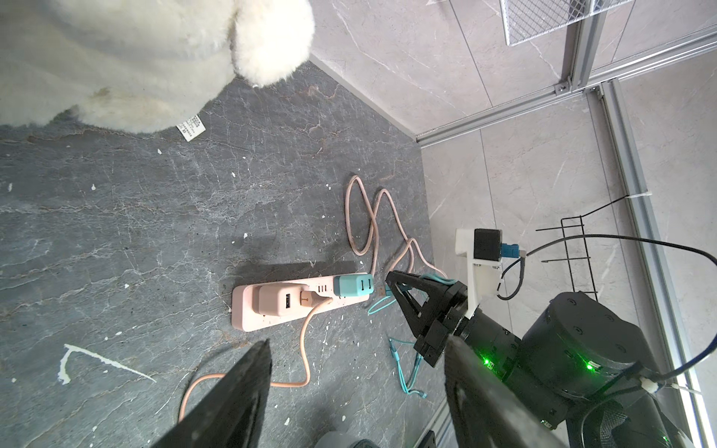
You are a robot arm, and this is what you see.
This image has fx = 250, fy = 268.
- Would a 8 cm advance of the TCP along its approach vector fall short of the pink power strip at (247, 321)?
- Yep
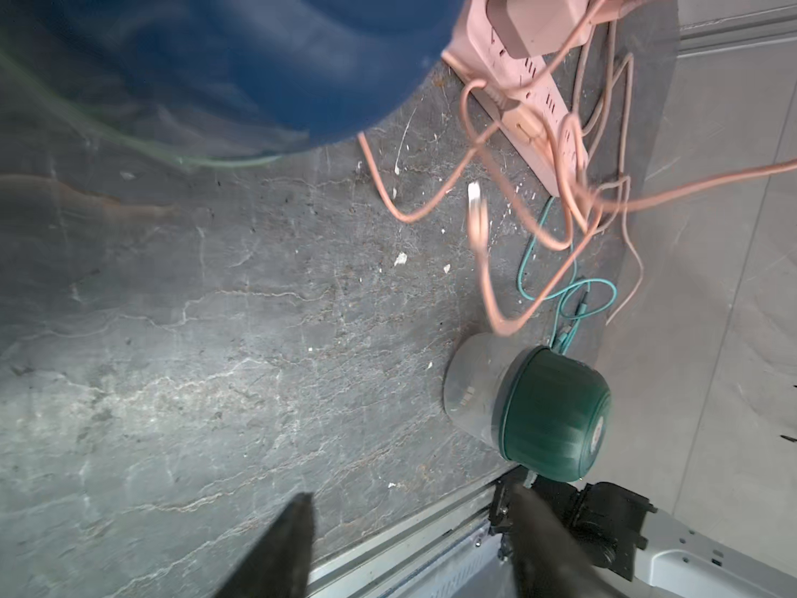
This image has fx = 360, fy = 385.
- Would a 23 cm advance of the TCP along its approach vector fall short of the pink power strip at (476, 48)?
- Nope
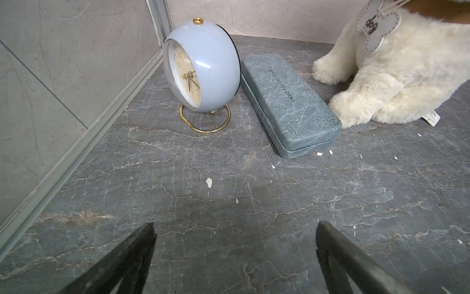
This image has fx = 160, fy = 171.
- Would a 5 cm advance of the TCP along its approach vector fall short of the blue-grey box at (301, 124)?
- Yep
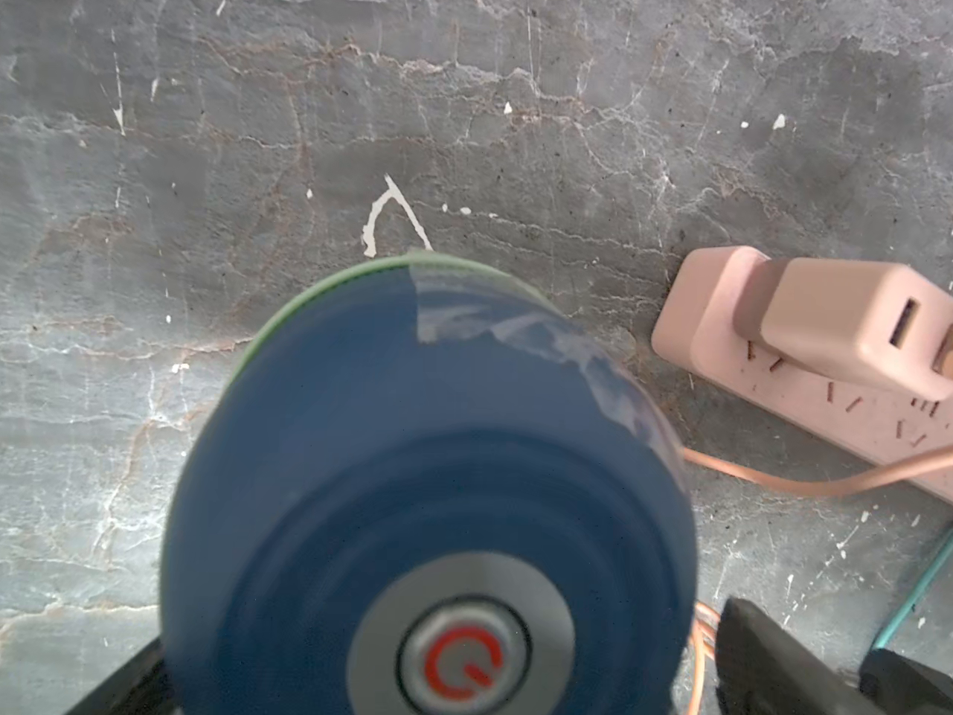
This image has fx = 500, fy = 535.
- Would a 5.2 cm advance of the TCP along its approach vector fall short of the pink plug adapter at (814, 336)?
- Yep
